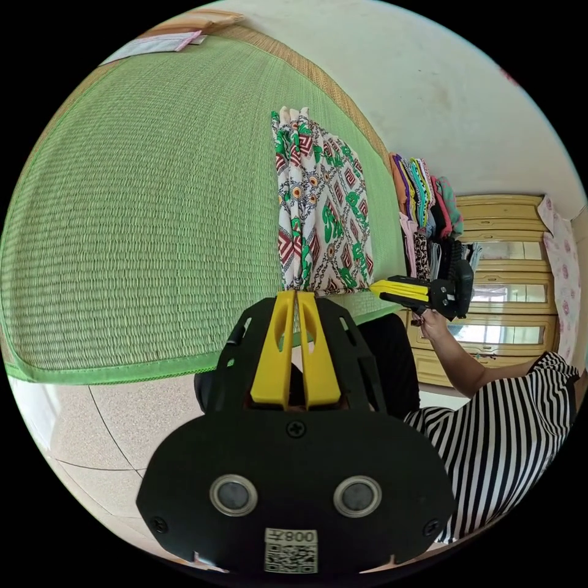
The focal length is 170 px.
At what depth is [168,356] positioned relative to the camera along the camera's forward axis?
141 mm

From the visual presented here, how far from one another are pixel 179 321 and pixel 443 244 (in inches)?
62.19

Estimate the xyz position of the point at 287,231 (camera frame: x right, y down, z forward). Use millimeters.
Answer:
(-12, -93, 225)

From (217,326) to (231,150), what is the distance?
24.7 cm

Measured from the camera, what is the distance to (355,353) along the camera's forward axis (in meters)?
0.079

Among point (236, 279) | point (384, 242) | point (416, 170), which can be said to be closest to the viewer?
point (236, 279)

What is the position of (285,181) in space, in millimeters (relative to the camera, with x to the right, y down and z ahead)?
(-16, -177, 223)

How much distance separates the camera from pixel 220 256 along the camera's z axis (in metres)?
0.186

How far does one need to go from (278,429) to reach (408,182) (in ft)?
4.058

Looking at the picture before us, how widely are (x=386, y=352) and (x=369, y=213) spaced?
44.3 centimetres

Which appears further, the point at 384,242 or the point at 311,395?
the point at 384,242

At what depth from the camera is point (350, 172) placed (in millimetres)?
359

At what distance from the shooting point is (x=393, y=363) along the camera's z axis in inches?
19.25

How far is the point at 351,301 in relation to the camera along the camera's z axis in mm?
367

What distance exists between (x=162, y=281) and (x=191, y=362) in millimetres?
89

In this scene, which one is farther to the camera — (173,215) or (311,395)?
(173,215)

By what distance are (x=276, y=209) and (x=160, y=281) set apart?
189 millimetres

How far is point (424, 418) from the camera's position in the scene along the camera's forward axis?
0.301 meters

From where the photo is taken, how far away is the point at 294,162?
0.710ft

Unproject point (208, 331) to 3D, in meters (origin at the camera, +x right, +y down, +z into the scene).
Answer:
(-0.097, 0.034, 0.174)

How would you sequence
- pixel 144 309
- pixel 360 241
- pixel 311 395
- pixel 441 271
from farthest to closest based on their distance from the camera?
pixel 441 271, pixel 360 241, pixel 144 309, pixel 311 395

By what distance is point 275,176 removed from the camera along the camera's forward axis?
0.240m

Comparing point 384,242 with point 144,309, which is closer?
point 144,309
